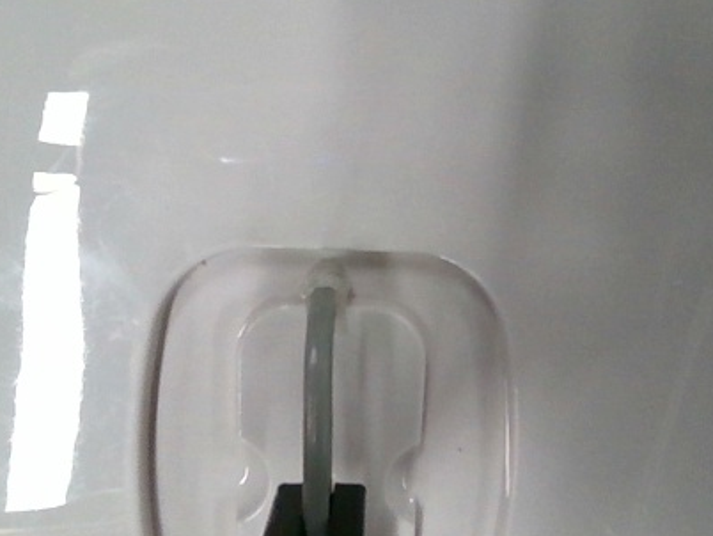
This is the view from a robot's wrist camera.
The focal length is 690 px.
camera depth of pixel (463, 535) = 0.217 m
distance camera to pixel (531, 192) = 0.196 m
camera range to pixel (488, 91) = 0.189 m
